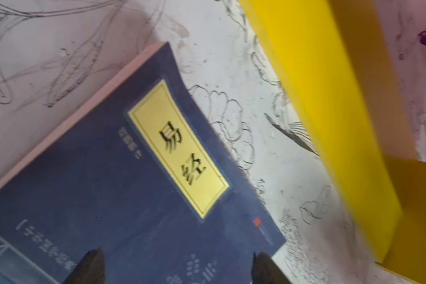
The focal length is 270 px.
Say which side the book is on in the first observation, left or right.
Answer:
left
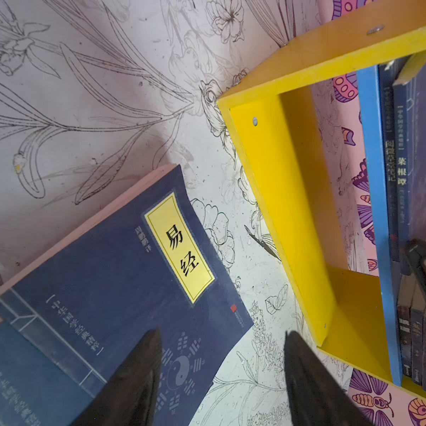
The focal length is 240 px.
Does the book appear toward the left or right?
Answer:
left
